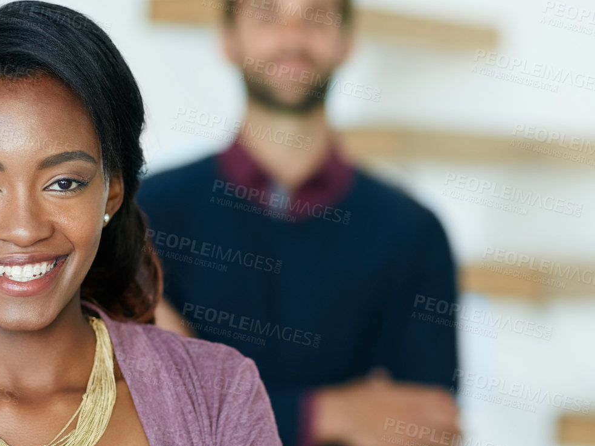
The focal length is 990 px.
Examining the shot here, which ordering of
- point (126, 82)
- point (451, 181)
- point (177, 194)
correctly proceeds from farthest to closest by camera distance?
point (451, 181), point (177, 194), point (126, 82)

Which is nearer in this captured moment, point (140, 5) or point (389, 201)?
point (389, 201)

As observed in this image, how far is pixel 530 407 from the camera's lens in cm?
274

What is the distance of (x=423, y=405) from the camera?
2441 mm

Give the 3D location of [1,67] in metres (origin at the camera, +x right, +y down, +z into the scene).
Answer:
(-0.39, -0.20, 1.28)

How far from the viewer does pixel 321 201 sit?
2392 mm

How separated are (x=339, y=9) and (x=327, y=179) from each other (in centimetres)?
41

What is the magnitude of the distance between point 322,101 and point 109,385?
1203 millimetres

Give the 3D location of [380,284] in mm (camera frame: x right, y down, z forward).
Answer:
(195, 145, 2337)

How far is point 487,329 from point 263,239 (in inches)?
29.0

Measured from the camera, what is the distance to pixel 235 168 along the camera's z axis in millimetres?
2411

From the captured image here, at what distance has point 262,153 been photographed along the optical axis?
96.0 inches

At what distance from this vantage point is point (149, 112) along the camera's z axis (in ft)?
10.2

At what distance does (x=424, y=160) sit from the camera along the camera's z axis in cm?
278

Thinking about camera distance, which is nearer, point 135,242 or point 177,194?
point 135,242

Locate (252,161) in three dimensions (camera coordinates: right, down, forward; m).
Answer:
(-0.11, -0.15, 2.42)

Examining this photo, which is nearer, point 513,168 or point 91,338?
point 91,338

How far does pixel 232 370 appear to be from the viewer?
1.48 meters

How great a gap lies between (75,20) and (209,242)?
109 cm

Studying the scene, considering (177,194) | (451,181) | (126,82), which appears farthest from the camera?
(451,181)

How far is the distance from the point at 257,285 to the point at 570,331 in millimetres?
943

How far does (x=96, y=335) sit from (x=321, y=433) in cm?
96

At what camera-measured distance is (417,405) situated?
7.96 feet
